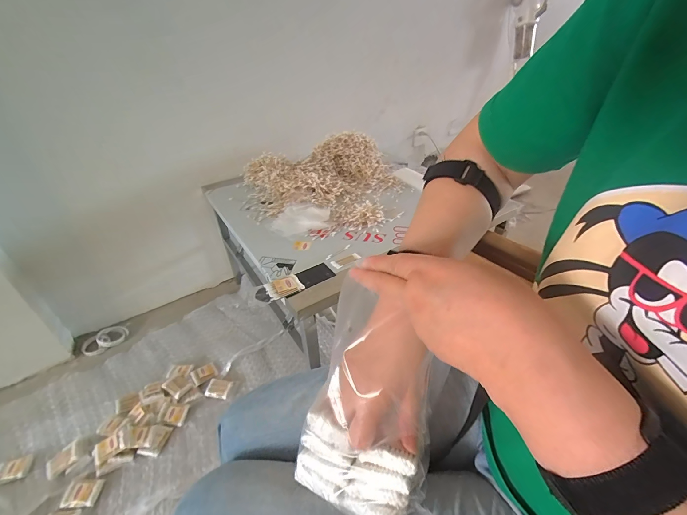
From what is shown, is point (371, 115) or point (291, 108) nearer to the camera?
point (291, 108)

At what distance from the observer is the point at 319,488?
0.310 metres

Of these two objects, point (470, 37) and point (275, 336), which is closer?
point (275, 336)

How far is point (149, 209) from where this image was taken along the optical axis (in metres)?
1.091

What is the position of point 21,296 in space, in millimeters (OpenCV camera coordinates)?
(-970, 118, 946)

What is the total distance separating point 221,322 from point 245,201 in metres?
0.487

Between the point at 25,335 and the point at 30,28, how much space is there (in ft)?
3.022

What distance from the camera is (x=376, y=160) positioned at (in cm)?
116.0

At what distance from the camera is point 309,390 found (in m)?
0.414

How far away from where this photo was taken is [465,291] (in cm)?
19.7

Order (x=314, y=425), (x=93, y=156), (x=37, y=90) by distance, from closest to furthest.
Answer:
(x=314, y=425) < (x=37, y=90) < (x=93, y=156)

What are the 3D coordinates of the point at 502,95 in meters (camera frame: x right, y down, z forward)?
(0.161, -0.164, 0.317)

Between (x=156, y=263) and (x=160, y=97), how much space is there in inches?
24.71

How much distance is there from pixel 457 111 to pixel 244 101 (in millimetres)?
1214

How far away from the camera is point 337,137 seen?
3.698 ft

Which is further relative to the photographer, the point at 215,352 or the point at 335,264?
the point at 215,352

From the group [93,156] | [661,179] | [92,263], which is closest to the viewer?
[661,179]

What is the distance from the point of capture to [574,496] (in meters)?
0.156

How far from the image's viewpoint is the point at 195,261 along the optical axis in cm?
128.2

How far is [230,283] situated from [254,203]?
0.492 metres

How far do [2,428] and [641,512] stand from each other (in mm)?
1371

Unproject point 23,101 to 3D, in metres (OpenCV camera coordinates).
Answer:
(-0.673, -0.328, 0.662)

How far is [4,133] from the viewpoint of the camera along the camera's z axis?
27.63 inches
